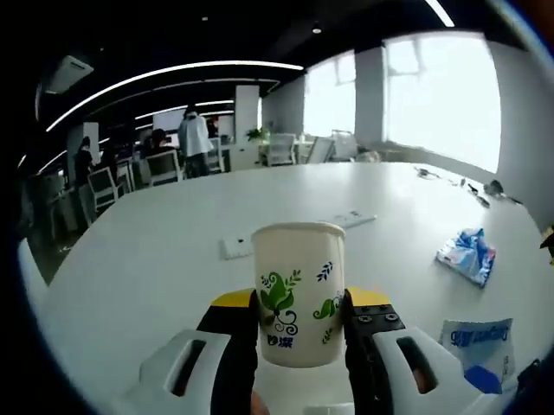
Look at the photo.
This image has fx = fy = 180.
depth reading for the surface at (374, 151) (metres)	1.91
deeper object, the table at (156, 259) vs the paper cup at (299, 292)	table
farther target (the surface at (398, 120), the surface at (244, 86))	surface at (244, 86)
